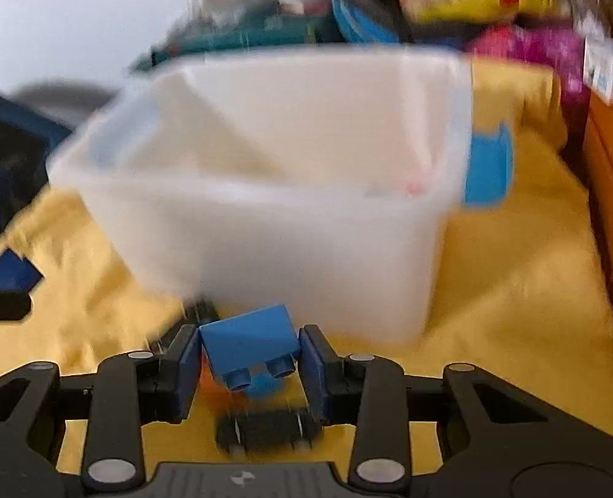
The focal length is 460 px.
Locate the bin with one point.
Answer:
(286, 186)

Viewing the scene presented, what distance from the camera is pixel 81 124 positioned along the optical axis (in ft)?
3.49

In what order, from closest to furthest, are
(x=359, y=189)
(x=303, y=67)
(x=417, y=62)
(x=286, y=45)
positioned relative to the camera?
(x=417, y=62) → (x=303, y=67) → (x=359, y=189) → (x=286, y=45)

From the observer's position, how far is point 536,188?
358 mm

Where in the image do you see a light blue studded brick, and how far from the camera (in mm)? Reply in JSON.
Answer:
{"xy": [249, 346], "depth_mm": 127}

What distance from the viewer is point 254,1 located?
24.63 inches

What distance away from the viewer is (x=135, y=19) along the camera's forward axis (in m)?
0.80

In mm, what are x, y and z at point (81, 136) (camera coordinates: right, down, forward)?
(-171, -87, 315)

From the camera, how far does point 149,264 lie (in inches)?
13.35

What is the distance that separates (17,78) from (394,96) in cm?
108.6

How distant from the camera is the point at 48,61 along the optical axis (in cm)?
92.0

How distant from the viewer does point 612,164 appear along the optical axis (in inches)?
12.87

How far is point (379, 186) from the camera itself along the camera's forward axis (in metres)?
0.41

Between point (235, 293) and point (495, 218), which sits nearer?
point (235, 293)

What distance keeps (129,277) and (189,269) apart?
0.335 ft

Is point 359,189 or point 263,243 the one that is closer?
point 263,243

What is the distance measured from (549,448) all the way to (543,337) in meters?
0.25

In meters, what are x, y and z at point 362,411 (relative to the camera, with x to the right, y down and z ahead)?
(0.010, 0.029, 0.077)

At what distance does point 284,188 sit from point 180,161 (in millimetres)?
231
